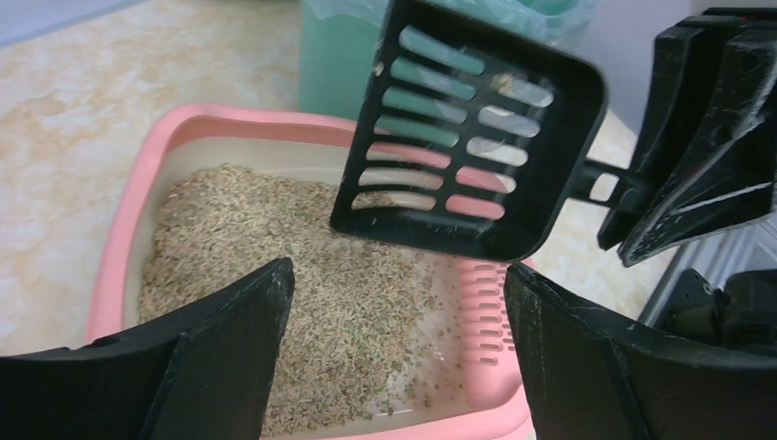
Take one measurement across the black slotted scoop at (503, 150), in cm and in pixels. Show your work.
True span ≈ 10.0 cm
Endpoints: (474, 257), (533, 42)
Span in the image = √((533 - 474)² + (257 - 42)²) = 223 px
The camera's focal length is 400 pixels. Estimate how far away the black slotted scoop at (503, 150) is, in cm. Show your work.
Depth = focal length × true span / span in the image = 400 × 10.0 / 223 = 17.9 cm
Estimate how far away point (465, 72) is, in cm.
16.2
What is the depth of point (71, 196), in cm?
37.0
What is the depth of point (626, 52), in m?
0.654
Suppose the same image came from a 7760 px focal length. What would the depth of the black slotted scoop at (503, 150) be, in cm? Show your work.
Depth = focal length × true span / span in the image = 7760 × 10.0 / 223 = 348.0 cm
